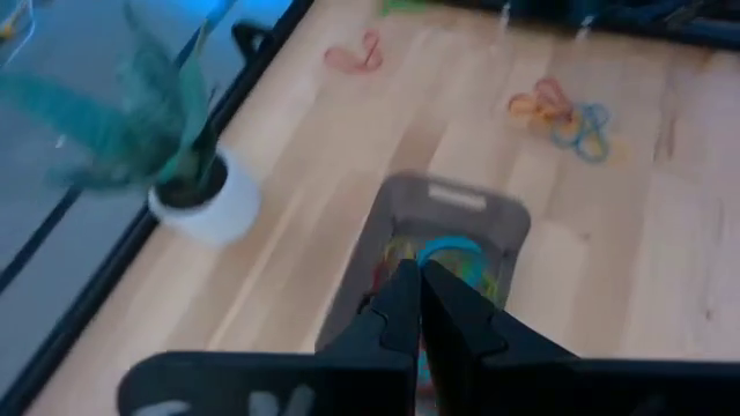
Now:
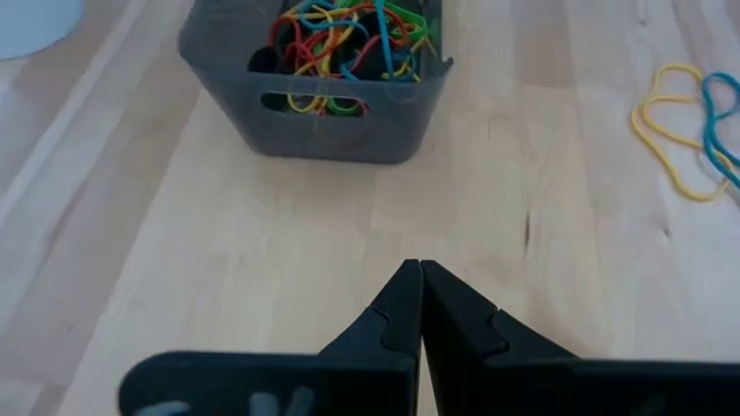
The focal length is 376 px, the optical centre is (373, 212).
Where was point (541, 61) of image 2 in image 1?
[593, 338]
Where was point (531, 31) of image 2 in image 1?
[594, 301]
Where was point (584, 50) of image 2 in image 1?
[638, 334]
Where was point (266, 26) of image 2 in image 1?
[378, 260]
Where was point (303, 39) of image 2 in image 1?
hidden
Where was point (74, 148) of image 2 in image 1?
[243, 330]
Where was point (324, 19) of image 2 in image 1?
hidden
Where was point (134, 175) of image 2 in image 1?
hidden
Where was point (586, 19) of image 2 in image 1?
[652, 298]
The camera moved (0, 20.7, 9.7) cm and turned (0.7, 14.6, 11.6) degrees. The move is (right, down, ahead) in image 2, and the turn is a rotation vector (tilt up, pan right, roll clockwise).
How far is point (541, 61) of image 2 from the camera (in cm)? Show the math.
In image 1: (593, 338)
Lens distortion: small
Without the rotation = (593, 338) rotated by (-0.7, -14.6, -11.6) degrees = (498, 296)
Parallax in y = 296 - 61 = 235 px
Pixels from centre = 296 - 212 = 84 px
Depth = (focal length × move down - pixels from centre × move ahead) / parallax = (376 × 20.7 - 84 × 9.7) / 235 = (7783.2 - 814.8) / 235 = 6968.4 / 235 = 29.7 cm
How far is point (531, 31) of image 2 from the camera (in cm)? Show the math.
In image 1: (594, 301)
Lens distortion: small
Without the rotation = (594, 301) rotated by (-0.7, -14.6, -11.6) degrees = (492, 264)
Parallax in y = 264 - 31 = 233 px
Pixels from centre = 264 - 212 = 52 px
Depth = (focal length × move down - pixels from centre × move ahead) / parallax = (376 × 20.7 - 52 × 9.7) / 233 = (7783.2 - 504.4) / 233 = 7278.8 / 233 = 31.2 cm
